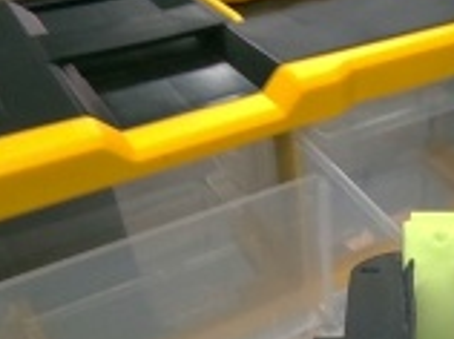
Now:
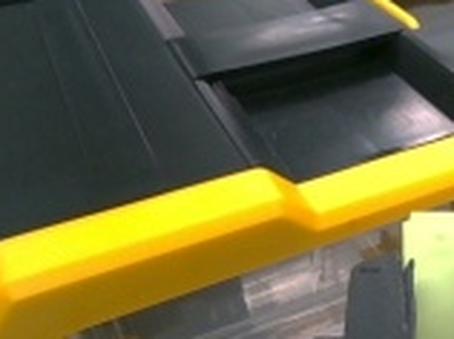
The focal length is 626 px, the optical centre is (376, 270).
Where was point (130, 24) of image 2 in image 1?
[0, 27]
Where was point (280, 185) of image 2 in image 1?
[103, 128]
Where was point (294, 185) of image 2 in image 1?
[119, 131]
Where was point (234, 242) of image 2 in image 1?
[63, 167]
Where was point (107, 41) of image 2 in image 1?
out of view
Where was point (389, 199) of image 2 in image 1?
[195, 139]
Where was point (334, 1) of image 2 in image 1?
[176, 4]
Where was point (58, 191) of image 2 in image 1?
out of view
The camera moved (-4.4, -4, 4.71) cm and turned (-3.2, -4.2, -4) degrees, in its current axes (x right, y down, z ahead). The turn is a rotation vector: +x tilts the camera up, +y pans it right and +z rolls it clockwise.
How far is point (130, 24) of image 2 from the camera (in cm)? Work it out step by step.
In image 1: (0, 27)
Lens distortion: too large to triangulate
Depth: about 20.6 cm
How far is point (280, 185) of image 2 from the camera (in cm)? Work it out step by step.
In image 1: (103, 128)
Lens distortion: small
With the camera's turn undone = (103, 128) rotated by (3.2, 4.2, 4) degrees = (164, 78)
Parallax in x = 164 - 280 = -116 px
Pixels from centre = 164 - 376 = -212 px
Depth = (focal length * move right - pixels from centre * move ahead) / parallax = (626 * (-4.4) - (-212) * 4.71) / (-116) = (-2754.4 - (-998.52)) / (-116) = -1755.88 / (-116) = 15.1 cm
